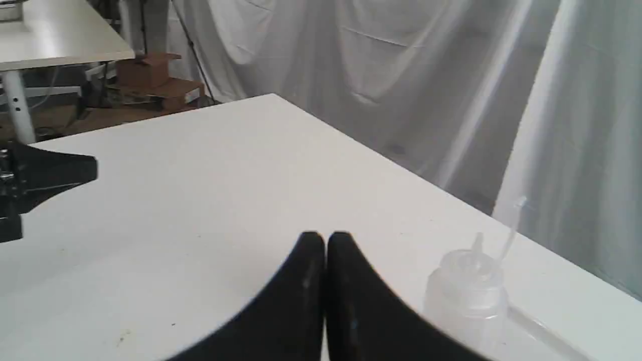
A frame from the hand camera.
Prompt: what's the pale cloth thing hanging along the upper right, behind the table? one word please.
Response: curtain

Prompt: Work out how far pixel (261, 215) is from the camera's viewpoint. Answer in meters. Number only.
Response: 0.737

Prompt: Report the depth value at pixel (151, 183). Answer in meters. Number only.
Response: 0.790

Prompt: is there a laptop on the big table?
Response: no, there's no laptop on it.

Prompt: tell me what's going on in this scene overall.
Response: a big white tabletop fills most of the view, mostly bare apart from a pale see-through container toward the right. black gripper parts poke in at the bottom and from the left side. behind it there's hanging white fabric, plus another table and some brown boxes in the far left corner.

